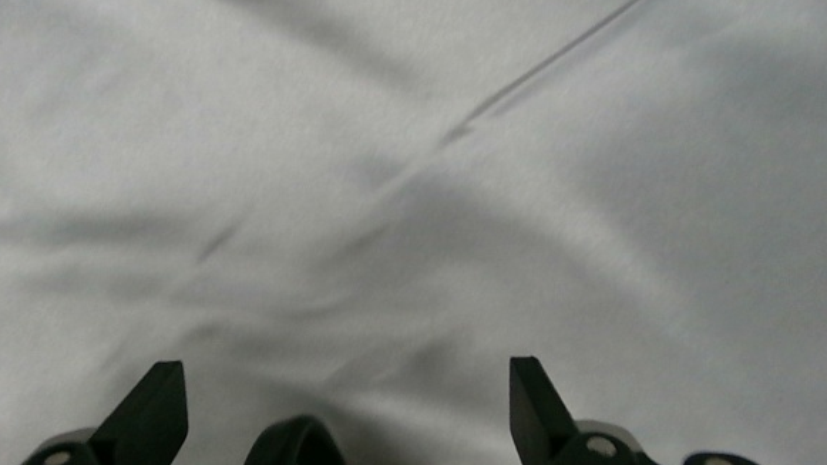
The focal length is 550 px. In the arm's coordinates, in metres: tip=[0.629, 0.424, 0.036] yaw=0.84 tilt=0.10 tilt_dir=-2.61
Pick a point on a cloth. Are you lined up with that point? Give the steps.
Cloth: pixel (336, 115)
Spot straight below the gripper: (364, 322)
Offset right in the image ≈ -0.009 m
Offset up in the image ≈ 0.076 m
Image right, in the arm's axes = (cos(yaw), sin(yaw)) = (cos(0.84), sin(0.84)) = (0.667, 0.745)
Image up, in the arm's axes = (-sin(yaw), cos(yaw)) = (-0.745, 0.667)
Move = offset right * image right + offset up * image up = -0.009 * (0.667, 0.745) + 0.076 * (-0.745, 0.667) = (-0.063, 0.044) m
Target = tip + move = (0.629, 0.424) + (-0.063, 0.044) = (0.566, 0.468) m
Distance to move = sqrt((-0.063)^2 + 0.044^2) = 0.077 m
Lined up (within 0.02 m)? 0.077 >= 0.02, so no
